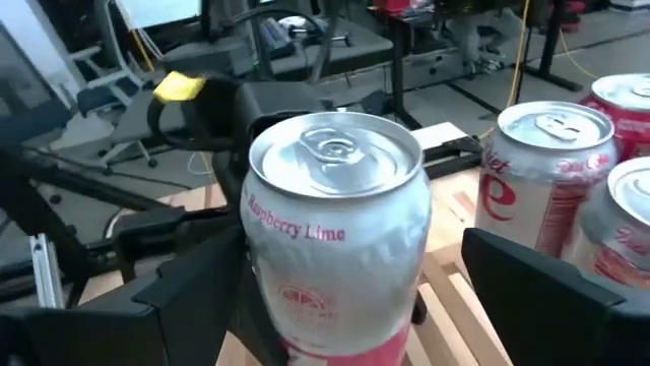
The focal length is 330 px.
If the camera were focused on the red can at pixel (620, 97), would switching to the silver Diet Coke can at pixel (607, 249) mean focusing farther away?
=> no
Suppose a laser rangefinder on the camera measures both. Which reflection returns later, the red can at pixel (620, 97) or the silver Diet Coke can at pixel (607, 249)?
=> the red can
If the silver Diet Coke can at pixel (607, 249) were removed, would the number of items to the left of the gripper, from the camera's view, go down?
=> no
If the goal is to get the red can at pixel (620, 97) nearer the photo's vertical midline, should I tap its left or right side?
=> right
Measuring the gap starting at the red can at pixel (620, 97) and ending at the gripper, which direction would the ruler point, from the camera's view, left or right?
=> left
